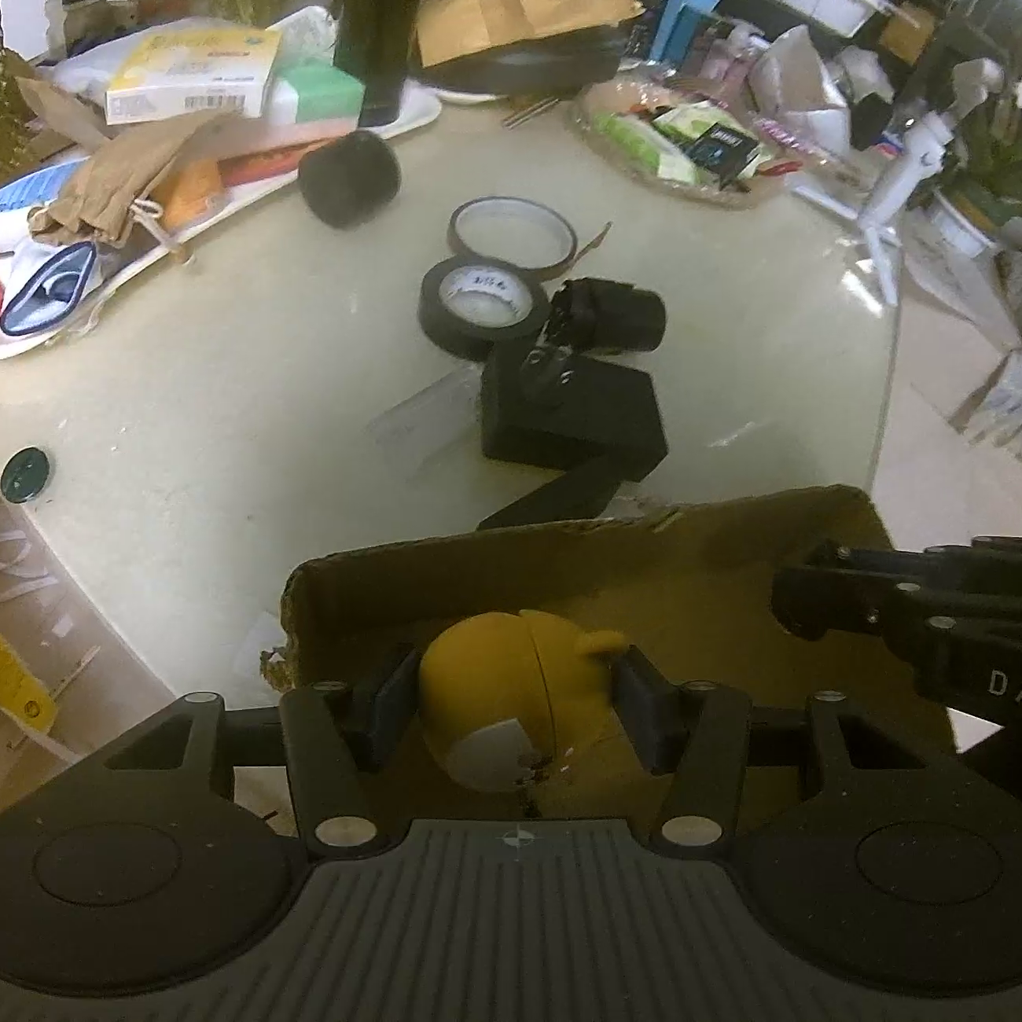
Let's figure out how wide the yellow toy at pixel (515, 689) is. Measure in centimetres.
It measures about 4.5 centimetres.
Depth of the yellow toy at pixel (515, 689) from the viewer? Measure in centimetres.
The camera is 13.0 centimetres from the yellow toy at pixel (515, 689).
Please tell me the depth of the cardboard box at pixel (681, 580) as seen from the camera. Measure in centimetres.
Estimated at 26.1 centimetres.
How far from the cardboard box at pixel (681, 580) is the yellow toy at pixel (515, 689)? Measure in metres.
Around 0.152 metres, point to point.
